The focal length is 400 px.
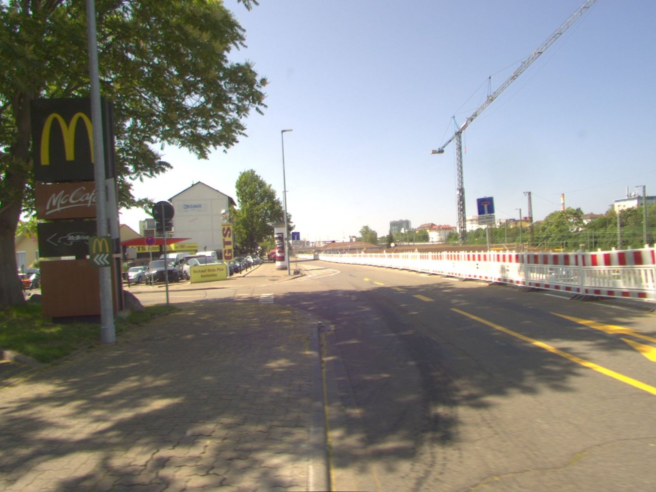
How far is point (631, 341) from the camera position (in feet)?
18.5

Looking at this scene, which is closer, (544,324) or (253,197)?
(544,324)

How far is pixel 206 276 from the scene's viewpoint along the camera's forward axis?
26.8 meters

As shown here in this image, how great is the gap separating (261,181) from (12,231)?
70.4 metres

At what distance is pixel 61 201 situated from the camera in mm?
8014

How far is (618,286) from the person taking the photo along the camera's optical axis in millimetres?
11729

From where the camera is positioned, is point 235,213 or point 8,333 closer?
point 8,333

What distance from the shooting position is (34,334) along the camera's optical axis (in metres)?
6.63

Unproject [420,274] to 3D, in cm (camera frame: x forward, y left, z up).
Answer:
(2188, -500, -149)

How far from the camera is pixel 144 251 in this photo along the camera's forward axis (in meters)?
54.0

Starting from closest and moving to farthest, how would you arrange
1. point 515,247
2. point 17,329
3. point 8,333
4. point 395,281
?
1. point 8,333
2. point 17,329
3. point 395,281
4. point 515,247

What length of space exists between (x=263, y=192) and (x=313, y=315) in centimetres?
6760

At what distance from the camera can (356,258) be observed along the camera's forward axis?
42.0 m

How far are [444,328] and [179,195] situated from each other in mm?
73934

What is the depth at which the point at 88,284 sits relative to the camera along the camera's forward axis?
26.3ft

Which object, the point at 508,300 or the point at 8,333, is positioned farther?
the point at 508,300

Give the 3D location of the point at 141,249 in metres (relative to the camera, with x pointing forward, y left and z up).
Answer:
(53.48, 24.84, -0.50)

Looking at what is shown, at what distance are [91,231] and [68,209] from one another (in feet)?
2.06

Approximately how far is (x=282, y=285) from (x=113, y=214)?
1517 centimetres

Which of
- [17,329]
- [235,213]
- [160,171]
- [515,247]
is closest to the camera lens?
[17,329]

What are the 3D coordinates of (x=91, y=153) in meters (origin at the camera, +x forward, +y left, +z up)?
(8.02, 4.71, 1.77)

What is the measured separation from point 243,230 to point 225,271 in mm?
46855

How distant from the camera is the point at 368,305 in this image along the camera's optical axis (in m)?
11.1
